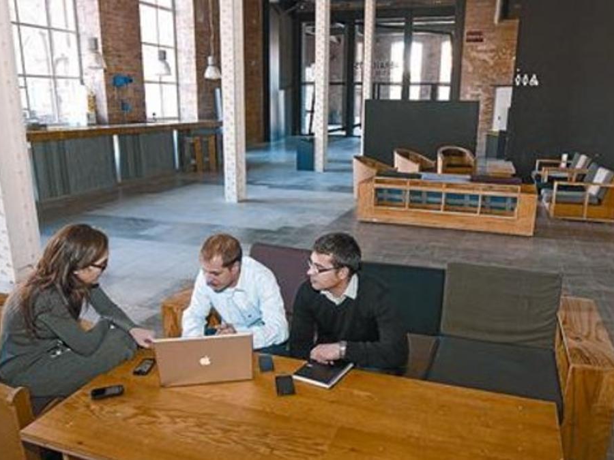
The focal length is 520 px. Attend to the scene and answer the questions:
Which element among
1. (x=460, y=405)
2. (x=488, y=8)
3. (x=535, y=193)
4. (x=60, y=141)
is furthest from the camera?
(x=488, y=8)

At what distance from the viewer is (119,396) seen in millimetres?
1772

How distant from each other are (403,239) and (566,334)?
13.1 feet

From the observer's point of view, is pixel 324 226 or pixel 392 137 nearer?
pixel 324 226

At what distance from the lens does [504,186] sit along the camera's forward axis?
6611 millimetres

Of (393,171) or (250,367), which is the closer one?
(250,367)

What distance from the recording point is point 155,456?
4.83 ft

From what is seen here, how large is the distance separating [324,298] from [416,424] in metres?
0.80

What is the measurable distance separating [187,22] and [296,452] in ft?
44.6

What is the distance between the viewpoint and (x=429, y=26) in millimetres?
20110

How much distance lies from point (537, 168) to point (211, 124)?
23.4 feet

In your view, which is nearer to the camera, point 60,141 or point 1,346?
point 1,346

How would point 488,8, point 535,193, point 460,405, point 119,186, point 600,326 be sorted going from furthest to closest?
point 488,8
point 119,186
point 535,193
point 600,326
point 460,405

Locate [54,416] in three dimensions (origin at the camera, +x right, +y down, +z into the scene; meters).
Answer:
(-0.81, 0.60, 1.66)

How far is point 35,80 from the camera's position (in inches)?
385

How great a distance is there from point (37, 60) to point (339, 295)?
9.84 meters

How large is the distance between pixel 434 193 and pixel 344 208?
1645mm

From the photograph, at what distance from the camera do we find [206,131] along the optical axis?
1228cm

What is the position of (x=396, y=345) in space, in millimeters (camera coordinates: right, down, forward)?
(383, 493, 2233)

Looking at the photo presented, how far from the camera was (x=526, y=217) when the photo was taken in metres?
6.61

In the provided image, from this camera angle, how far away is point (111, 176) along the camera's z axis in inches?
379

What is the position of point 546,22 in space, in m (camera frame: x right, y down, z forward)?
(4.53, -3.92, 9.90)

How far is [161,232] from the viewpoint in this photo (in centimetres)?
666
